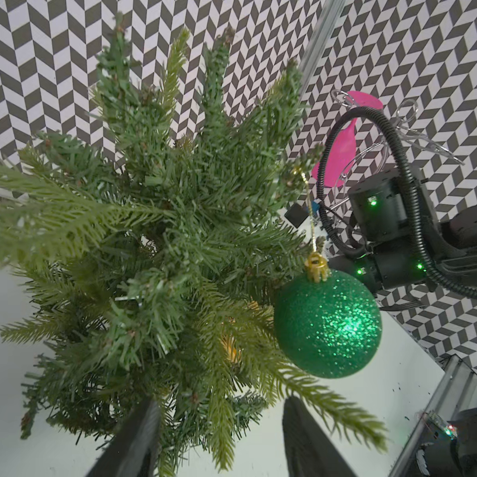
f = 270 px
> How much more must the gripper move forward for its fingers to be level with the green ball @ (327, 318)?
Approximately 4.6 cm
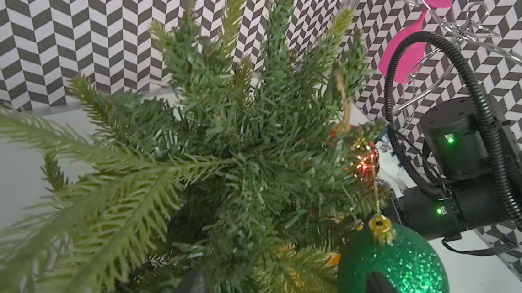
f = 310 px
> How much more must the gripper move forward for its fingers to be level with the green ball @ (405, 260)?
Approximately 4.3 cm
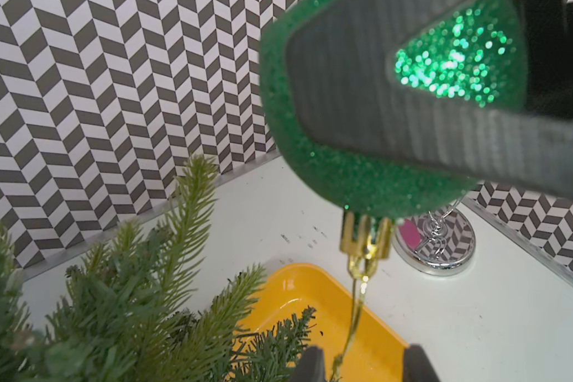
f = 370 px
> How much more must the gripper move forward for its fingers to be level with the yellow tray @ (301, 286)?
Approximately 31.2 cm
